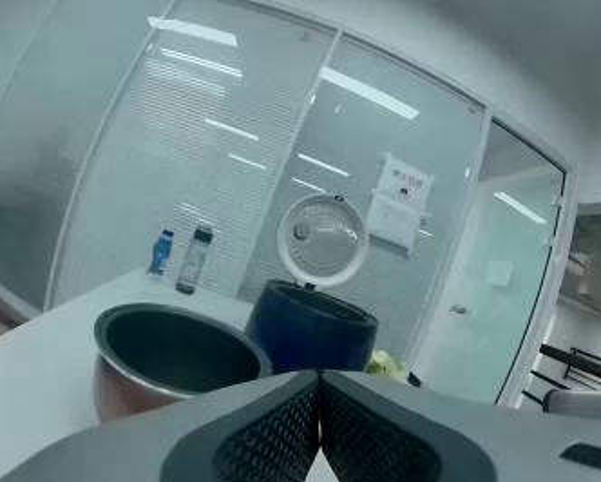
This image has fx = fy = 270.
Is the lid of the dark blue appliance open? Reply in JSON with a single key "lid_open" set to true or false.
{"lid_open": true}
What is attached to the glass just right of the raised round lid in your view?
White paper notices
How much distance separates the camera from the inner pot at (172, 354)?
0.40 metres
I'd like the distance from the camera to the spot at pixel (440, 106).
1.49 metres
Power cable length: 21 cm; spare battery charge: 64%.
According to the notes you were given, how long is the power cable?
The power cable is 21 cm long.
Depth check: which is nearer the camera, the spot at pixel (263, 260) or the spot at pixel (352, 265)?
the spot at pixel (352, 265)
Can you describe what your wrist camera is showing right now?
I see a white table with a dark-lined pot, a dark blue rice cooker with its lid open, and a couple of bottles. Behind the table are glass partitions with blinds and a sheet of paper stuck on them, and there is a glass door to the right. My gripper's fingers are at the bottom of the view.
